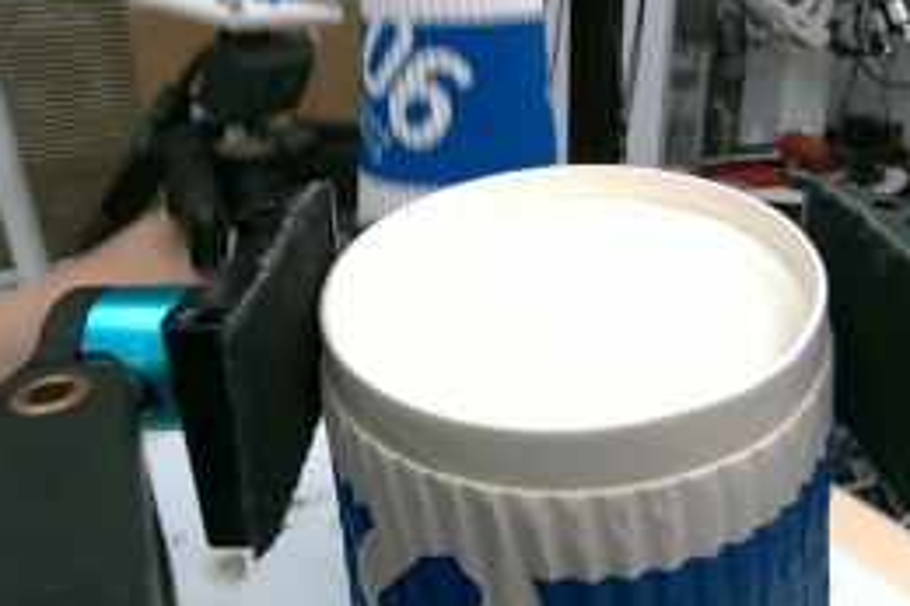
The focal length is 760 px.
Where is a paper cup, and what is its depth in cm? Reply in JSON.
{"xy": [575, 355], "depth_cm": 8.2}
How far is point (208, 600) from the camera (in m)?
0.470
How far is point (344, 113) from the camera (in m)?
1.922
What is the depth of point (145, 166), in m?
0.302
